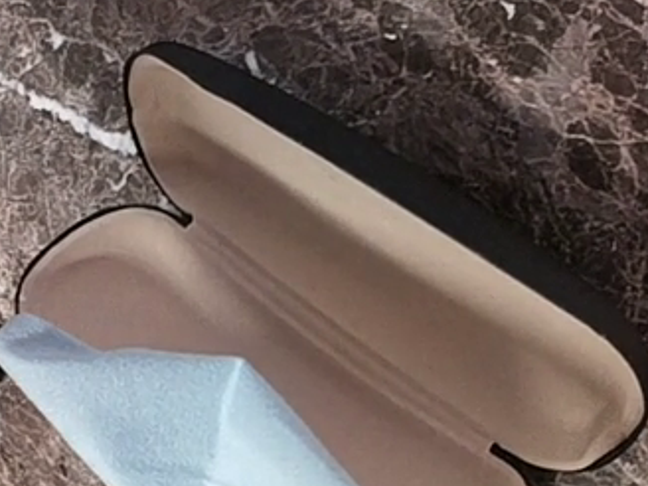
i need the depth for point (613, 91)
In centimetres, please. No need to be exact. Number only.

17

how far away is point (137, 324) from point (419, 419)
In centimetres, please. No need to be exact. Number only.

9

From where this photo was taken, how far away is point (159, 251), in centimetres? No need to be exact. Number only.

21

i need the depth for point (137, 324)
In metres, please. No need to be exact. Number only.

0.20

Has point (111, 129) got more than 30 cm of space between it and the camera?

No

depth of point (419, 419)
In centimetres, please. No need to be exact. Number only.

17

